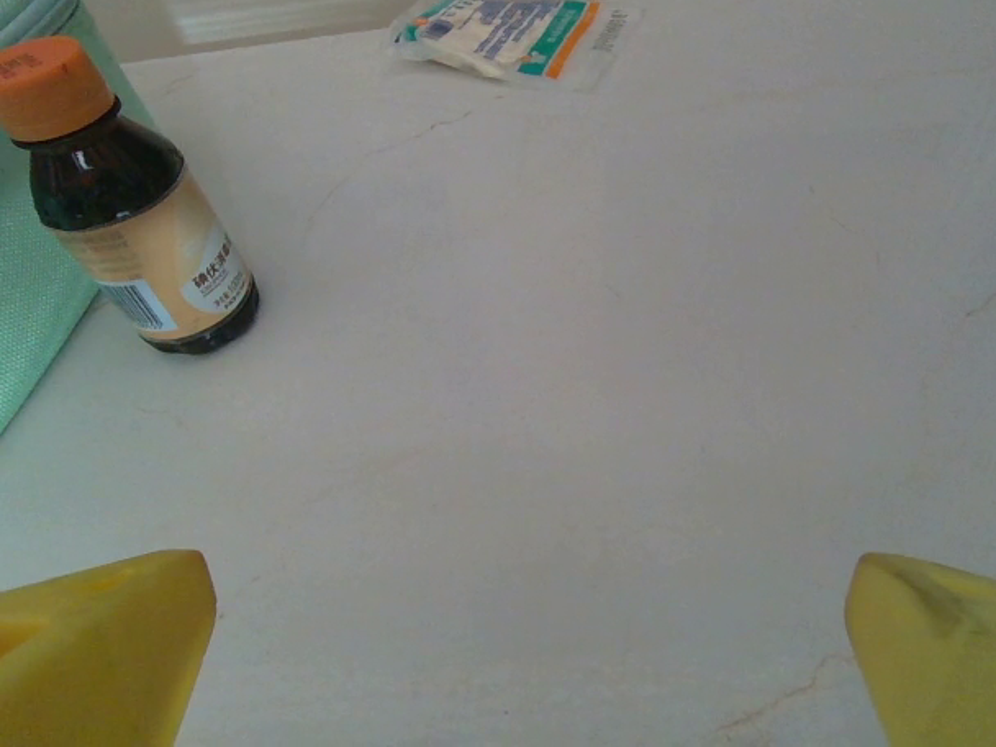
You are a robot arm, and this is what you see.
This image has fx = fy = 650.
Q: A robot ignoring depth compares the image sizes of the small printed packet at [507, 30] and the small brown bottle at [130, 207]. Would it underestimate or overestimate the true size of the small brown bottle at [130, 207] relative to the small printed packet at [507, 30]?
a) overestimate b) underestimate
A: a
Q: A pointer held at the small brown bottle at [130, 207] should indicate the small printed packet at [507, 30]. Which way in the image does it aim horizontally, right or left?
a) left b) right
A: b
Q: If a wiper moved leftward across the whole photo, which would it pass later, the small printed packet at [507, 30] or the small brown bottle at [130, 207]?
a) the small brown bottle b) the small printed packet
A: a
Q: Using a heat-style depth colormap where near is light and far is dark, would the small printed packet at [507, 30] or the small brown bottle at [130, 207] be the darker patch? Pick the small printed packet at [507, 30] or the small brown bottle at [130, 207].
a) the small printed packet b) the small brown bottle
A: a
